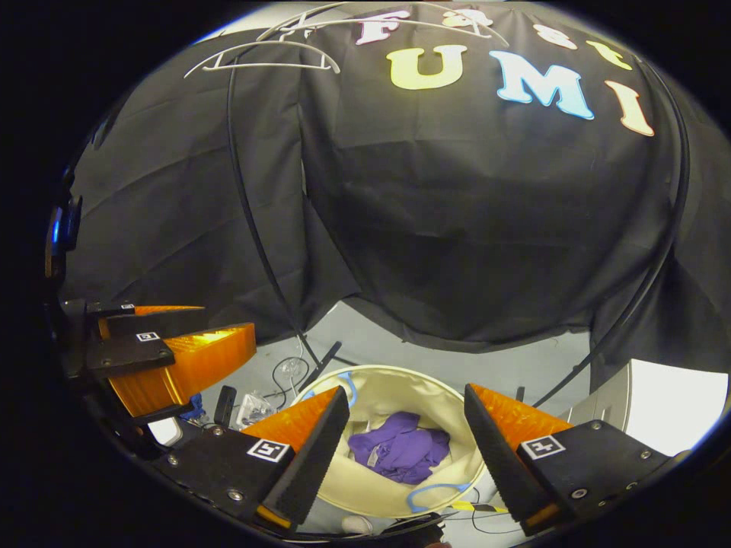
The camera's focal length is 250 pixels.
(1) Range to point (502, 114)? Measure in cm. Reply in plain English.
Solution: 42.8 cm or so.
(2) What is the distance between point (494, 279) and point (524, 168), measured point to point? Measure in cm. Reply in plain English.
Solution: I'd say 38.8 cm.
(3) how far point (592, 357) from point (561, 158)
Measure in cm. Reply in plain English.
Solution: Roughly 56.8 cm in a straight line.
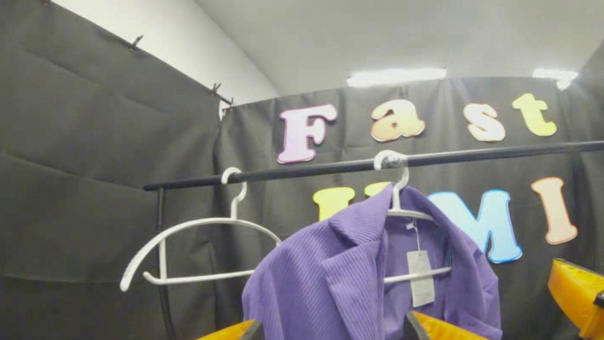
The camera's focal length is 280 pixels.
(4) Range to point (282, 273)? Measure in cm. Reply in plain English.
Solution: 25.6 cm or so.
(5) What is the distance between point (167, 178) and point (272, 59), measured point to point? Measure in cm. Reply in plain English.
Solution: I'd say 231.5 cm.
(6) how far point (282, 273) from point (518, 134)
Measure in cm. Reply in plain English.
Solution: Roughly 110.5 cm in a straight line.
